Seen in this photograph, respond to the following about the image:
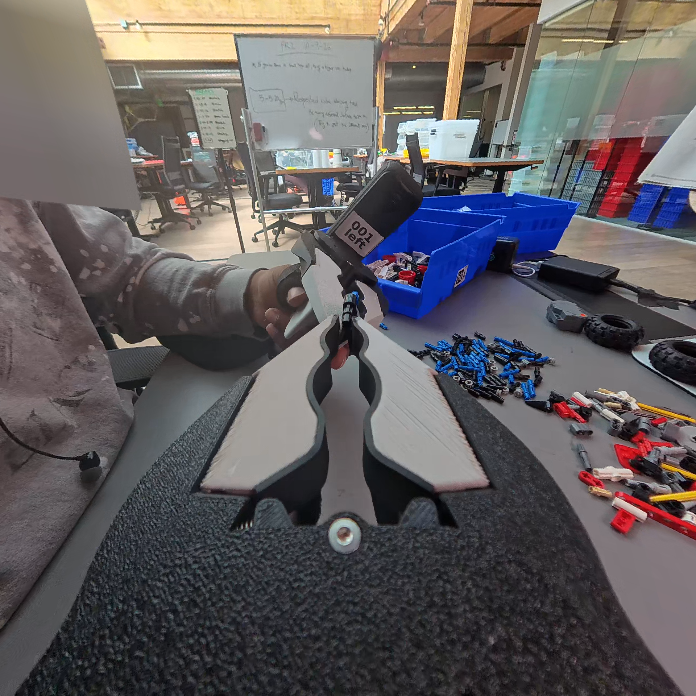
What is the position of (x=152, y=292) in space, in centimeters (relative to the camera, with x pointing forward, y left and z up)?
(33.4, 22.4, 6.4)

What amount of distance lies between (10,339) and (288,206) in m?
3.444

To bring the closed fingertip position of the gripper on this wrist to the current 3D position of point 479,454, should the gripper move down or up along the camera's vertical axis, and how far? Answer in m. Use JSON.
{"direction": "down", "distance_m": 0.040}

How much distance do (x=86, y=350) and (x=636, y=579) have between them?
446 mm

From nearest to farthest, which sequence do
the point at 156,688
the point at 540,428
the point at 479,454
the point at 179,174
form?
the point at 156,688, the point at 479,454, the point at 540,428, the point at 179,174

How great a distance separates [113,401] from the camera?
26.5 cm

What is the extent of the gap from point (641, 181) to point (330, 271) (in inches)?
16.41

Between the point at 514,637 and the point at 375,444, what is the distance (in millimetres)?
40

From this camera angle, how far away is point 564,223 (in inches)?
25.53

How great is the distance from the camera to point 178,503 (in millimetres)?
60

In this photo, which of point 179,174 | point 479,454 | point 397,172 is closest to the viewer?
point 479,454

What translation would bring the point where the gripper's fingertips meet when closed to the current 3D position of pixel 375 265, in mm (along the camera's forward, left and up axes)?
(426, -54, 148)

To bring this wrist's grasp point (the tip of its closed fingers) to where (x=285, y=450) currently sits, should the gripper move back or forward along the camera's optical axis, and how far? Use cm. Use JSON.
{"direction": "back", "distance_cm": 8.1}

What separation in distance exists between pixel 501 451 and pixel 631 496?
0.715 feet

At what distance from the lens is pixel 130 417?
0.910ft

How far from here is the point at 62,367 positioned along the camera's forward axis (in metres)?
0.247

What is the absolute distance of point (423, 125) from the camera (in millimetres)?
4361

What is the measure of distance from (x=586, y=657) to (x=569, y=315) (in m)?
0.437

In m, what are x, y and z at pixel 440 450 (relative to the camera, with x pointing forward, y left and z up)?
(0.072, -0.023, -0.025)

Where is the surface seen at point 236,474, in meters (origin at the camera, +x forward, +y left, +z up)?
(0.066, 0.025, -0.029)

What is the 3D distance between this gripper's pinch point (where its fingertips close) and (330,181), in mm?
4906

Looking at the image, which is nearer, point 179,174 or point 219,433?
point 219,433

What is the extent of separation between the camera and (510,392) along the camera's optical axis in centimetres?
30.1

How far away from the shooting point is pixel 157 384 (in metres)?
0.327

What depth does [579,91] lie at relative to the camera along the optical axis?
4.008 metres

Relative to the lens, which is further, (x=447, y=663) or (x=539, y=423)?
(x=539, y=423)

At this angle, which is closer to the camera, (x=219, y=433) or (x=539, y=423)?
(x=219, y=433)
